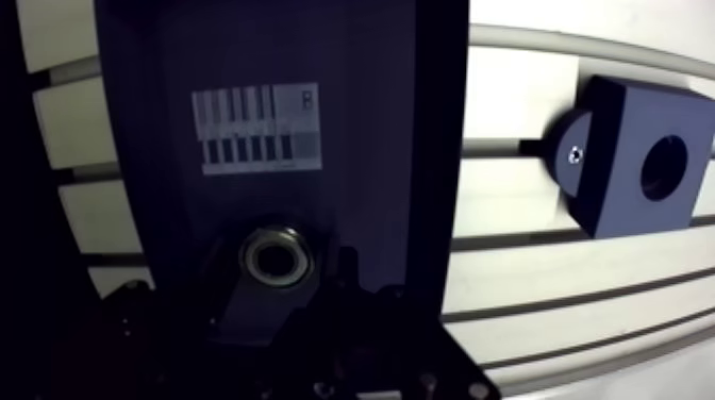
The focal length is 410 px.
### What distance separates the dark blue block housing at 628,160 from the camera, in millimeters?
roughly 150 mm

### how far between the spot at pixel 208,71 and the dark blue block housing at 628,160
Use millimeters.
roughly 180 mm

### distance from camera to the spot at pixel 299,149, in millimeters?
roughly 161 mm

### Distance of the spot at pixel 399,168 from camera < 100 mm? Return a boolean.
false

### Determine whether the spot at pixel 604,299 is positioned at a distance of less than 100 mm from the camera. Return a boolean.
false

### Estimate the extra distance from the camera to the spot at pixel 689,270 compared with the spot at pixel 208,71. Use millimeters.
roughly 82 mm

